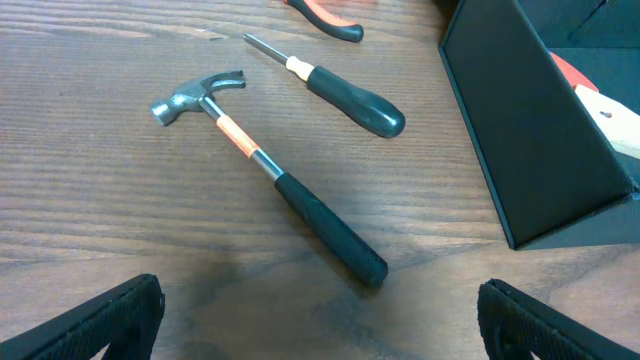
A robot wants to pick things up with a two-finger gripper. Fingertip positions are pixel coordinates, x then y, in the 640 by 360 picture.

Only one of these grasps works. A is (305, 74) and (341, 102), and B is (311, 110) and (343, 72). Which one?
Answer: B

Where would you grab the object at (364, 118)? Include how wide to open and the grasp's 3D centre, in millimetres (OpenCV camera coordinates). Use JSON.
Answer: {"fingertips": [[309, 104], [341, 75]], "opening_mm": 39, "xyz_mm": [2, -67, 239]}

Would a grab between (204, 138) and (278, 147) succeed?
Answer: No

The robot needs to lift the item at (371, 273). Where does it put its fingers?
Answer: [[229, 164], [270, 140]]

